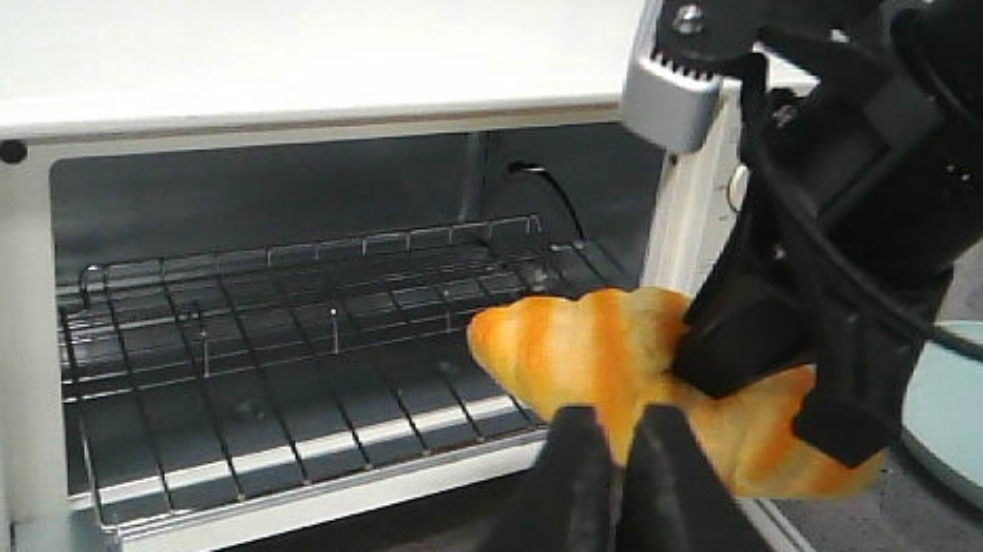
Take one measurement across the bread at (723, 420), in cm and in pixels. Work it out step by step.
Real size ≈ 13.3 cm
Endpoints: (516, 303), (850, 492)
Size in the image = √((850 - 516)² + (492 - 303)²) = 384 px
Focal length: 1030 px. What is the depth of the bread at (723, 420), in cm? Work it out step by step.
Depth = focal length · real size / size in the image = 1030 · 13.3 / 384 = 35.7 cm
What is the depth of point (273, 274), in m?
0.584
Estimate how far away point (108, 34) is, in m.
0.394
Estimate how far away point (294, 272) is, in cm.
59.0
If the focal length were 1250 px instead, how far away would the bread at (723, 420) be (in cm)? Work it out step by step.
Depth = focal length · real size / size in the image = 1250 · 13.3 / 384 = 43.3 cm
